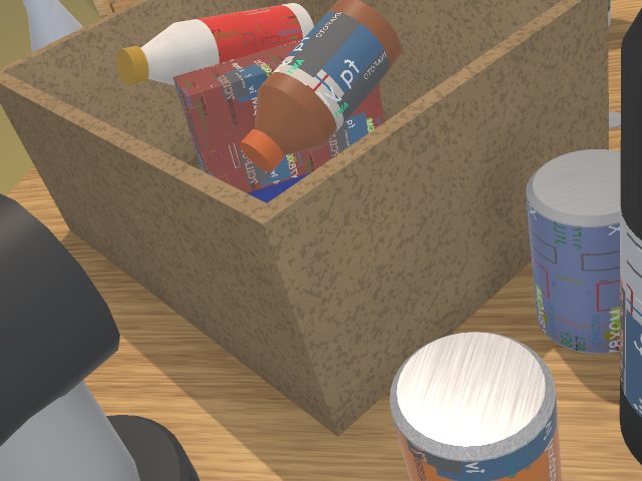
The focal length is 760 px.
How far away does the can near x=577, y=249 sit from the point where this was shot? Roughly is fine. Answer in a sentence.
The can near x=577, y=249 sits about 17 in away.
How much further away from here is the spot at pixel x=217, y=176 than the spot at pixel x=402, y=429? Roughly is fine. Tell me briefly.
11 in farther.
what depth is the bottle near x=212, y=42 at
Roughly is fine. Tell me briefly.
Roughly 25 in.
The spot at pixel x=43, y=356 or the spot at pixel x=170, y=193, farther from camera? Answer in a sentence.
The spot at pixel x=170, y=193 sits farther back.
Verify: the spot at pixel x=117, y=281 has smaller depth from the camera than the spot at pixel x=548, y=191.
No.
